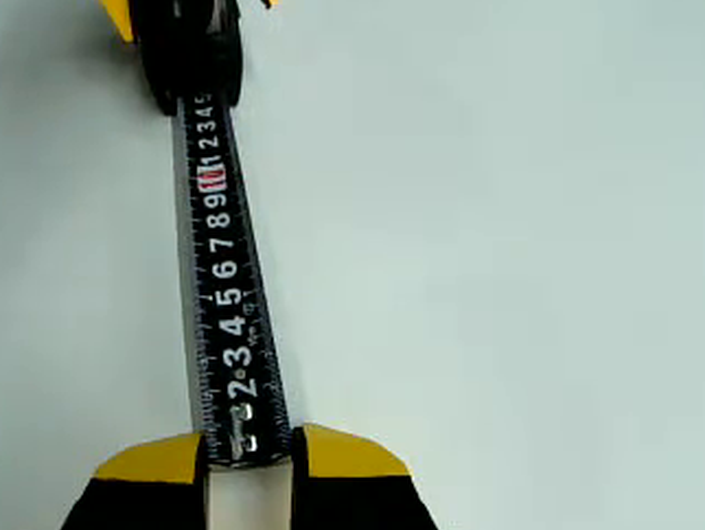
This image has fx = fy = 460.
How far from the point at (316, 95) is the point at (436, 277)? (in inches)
3.9 in
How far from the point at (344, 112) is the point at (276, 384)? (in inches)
4.9 in
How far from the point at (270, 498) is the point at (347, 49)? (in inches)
8.0 in
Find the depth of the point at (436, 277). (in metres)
0.160 m
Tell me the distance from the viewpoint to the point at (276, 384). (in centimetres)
12.0 cm
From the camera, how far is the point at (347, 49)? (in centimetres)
22.0 cm
